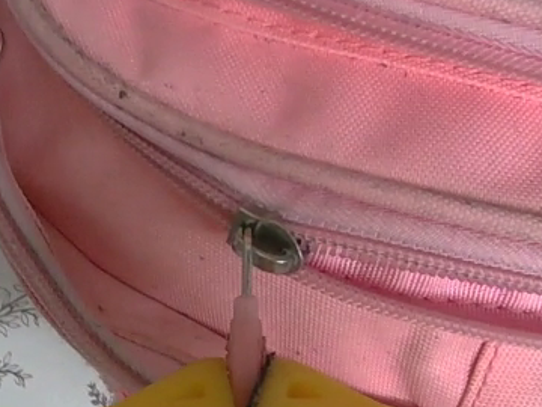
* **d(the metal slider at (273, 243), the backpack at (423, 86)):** 47 mm
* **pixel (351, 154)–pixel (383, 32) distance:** 27 mm
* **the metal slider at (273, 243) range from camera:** 115 mm
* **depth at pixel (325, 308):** 122 mm
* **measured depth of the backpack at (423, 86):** 126 mm
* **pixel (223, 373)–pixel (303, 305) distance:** 37 mm
